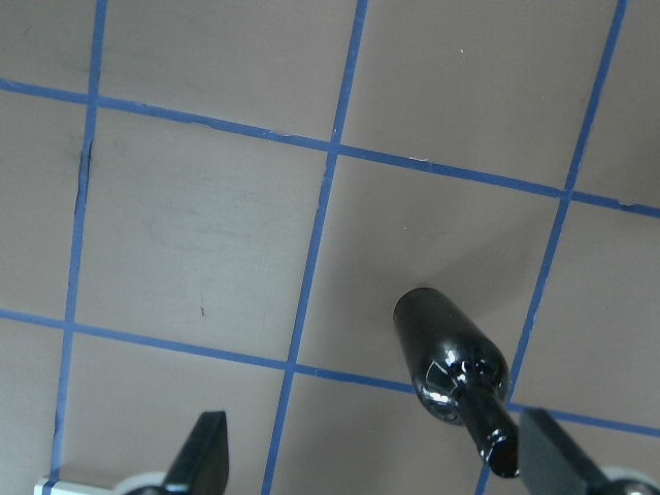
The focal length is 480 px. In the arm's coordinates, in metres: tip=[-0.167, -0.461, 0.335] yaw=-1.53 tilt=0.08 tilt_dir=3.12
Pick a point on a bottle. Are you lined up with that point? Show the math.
Bottle: at (459, 370)
Going straight down, the gripper lands at: (346, 245)
Gap right in the picture ≈ 0.076 m
Gap up in the picture ≈ -0.061 m
Picture right, in the arm's axes = (cos(yaw), sin(yaw)) = (cos(-1.53), sin(-1.53)) = (0.041, -0.999)
Picture up, in the arm's axes = (-sin(yaw), cos(yaw)) = (0.999, 0.041)
Move = gap right * picture right + gap up * picture up = 0.076 * (0.041, -0.999) + (-0.061) * (0.999, 0.041) = (-0.058, -0.078) m
Goal = tip + move = (-0.167, -0.461) + (-0.058, -0.078) = (-0.225, -0.539) m
Length of the move = sqrt((-0.058)^2 + (-0.078)^2) = 0.097 m
Lined up (within 0.02 m)? 0.097 >= 0.02, so no
